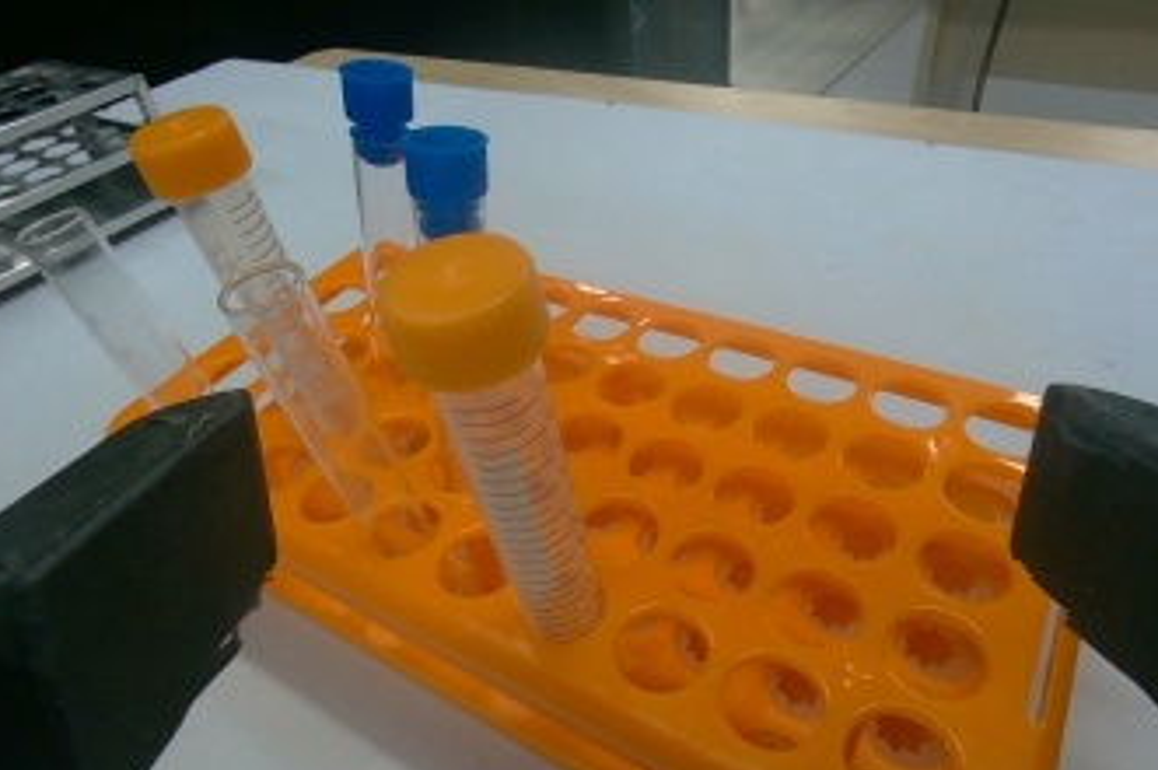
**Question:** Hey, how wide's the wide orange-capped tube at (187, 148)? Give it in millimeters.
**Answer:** 20

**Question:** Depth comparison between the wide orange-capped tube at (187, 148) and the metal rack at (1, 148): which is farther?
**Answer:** metal rack

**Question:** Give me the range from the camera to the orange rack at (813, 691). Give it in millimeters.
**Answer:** 140

